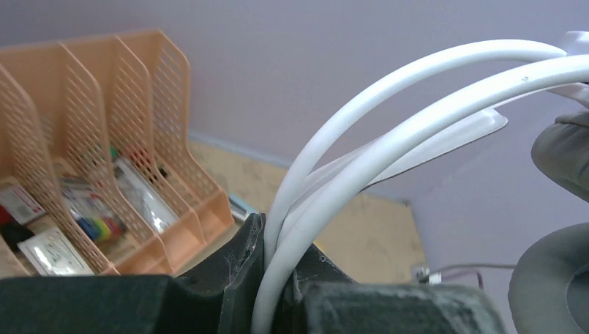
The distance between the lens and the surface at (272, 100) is 0.738 metres.
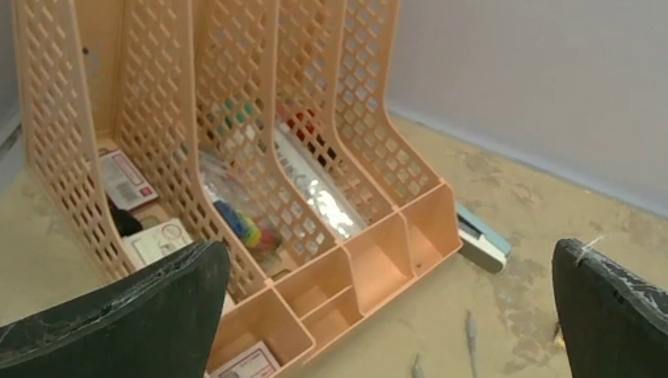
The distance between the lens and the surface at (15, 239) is 0.545 metres.
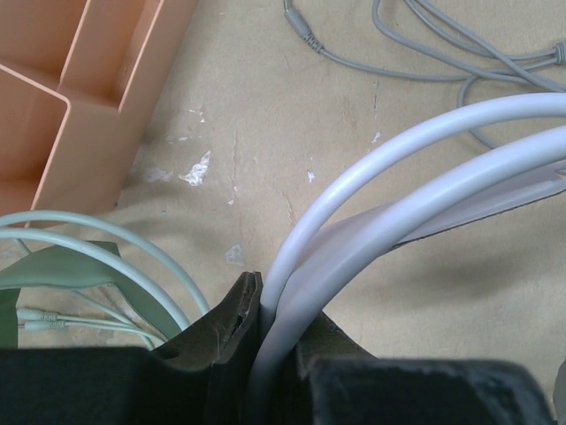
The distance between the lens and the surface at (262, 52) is 0.275 metres.
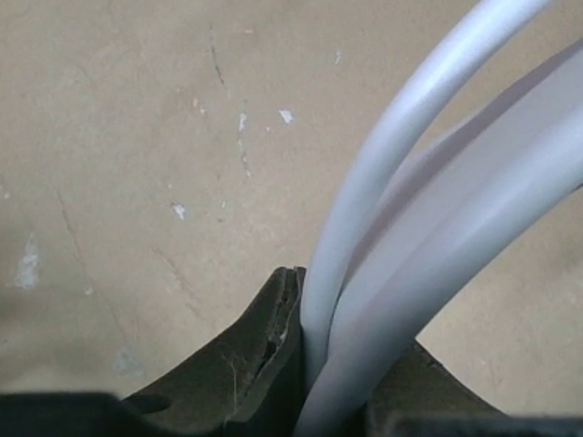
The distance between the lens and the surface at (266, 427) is 0.081 metres.
